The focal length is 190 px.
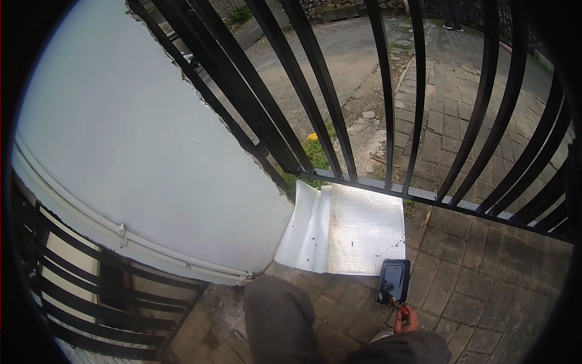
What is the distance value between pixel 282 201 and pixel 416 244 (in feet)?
1.88

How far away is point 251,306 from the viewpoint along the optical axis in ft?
1.08

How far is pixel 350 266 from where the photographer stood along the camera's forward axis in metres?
0.64

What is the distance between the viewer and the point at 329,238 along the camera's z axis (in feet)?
2.35

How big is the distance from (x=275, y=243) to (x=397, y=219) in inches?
20.33

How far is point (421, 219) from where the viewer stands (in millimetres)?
635

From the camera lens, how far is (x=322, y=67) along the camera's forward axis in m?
0.33

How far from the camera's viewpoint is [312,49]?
0.29m

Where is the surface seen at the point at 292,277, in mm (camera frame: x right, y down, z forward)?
(-13, 396, 741)

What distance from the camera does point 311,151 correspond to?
3.524 ft

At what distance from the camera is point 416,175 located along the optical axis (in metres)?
0.72

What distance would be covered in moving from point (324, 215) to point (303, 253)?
18.9 cm

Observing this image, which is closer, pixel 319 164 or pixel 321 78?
pixel 321 78

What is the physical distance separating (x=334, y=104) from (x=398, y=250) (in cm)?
57.7

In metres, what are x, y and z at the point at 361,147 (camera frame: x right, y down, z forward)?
(0.348, -0.208, 0.938)

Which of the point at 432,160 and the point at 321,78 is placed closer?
the point at 321,78

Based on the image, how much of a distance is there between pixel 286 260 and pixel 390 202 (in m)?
0.50

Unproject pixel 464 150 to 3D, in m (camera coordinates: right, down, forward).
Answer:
(0.380, -0.080, 0.285)

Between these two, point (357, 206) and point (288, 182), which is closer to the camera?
point (357, 206)

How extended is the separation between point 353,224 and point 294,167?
35.2 cm

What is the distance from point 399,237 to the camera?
2.083 ft
